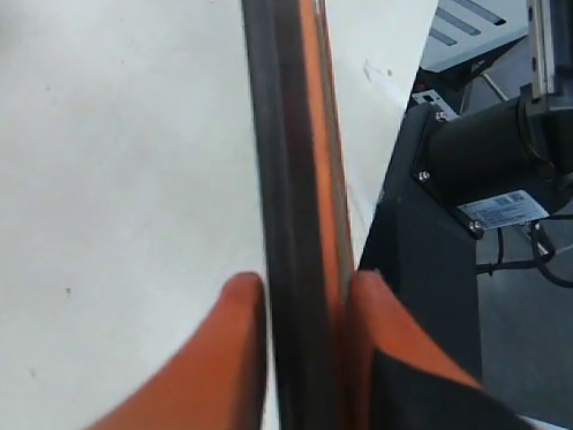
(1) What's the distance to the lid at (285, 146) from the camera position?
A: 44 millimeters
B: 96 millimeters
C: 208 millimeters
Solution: B
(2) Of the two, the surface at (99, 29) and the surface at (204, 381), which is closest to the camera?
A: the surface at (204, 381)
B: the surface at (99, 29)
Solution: A
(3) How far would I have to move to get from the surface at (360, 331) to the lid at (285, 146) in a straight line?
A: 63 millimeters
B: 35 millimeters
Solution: B
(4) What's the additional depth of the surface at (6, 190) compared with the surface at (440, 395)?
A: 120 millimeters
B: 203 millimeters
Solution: B
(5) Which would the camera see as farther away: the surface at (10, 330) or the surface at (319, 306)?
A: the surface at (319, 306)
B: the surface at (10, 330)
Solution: B
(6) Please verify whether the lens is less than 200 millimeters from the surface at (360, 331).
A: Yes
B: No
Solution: A
